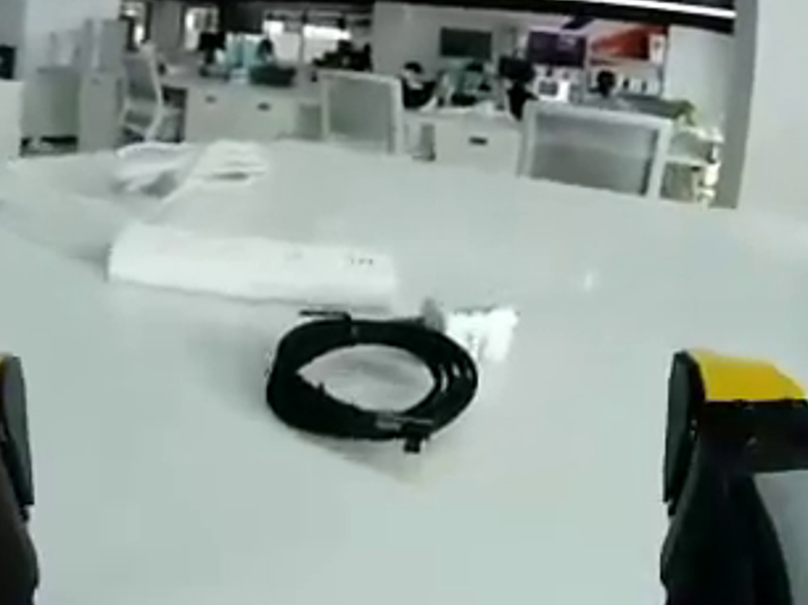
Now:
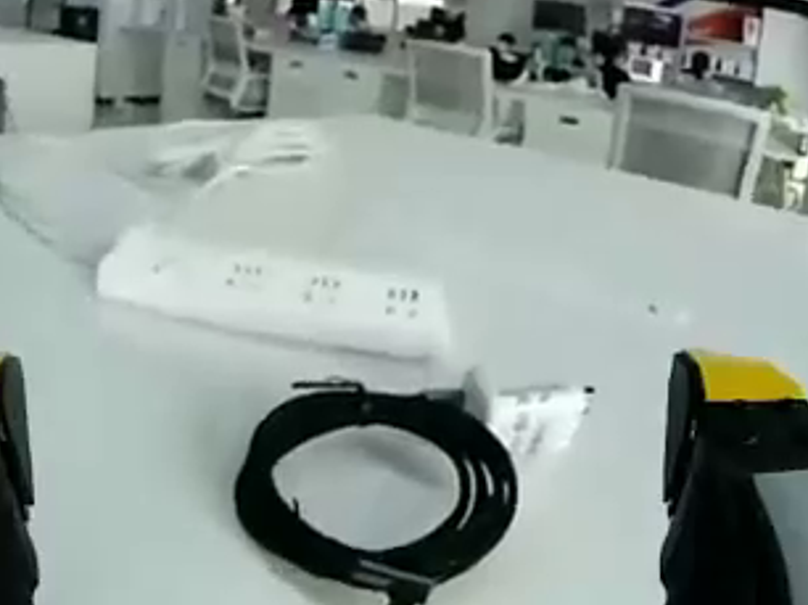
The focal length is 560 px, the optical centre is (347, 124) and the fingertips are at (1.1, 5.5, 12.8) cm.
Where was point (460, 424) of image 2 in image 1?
[425, 337]
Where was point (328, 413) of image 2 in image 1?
[327, 336]
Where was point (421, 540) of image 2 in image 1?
[415, 406]
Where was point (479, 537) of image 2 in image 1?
[456, 398]
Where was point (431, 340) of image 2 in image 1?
[383, 301]
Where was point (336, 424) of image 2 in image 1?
[333, 345]
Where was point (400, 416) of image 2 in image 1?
[380, 335]
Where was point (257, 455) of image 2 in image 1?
[283, 362]
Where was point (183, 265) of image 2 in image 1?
[179, 249]
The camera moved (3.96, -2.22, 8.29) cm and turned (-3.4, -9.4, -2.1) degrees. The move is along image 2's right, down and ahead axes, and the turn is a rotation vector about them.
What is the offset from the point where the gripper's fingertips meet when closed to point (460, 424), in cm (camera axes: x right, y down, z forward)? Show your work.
In image 1: (425, 337)
Lens distortion: too large to triangulate
Depth by eye ~ 20.1 cm
Right of the camera ~ 4.6 cm
Down from the camera ~ 12.2 cm
From the fingertips = (right, down, depth) - fingertips = (4.6, 12.2, 20.1) - (1.1, 5.5, 12.8) = (3.5, 6.7, 7.3) cm
Between the fingers? no
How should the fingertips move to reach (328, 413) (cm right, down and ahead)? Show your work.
In image 1: (327, 336)
Lens distortion: too large to triangulate
Depth by eye ~ 20.8 cm
Right of the camera ~ -0.8 cm
Down from the camera ~ 11.9 cm
From the fingertips = (right, down, depth) - fingertips = (-0.8, 11.9, 20.8) - (1.1, 5.5, 12.8) = (-1.9, 6.4, 8.0) cm
Between the fingers? no
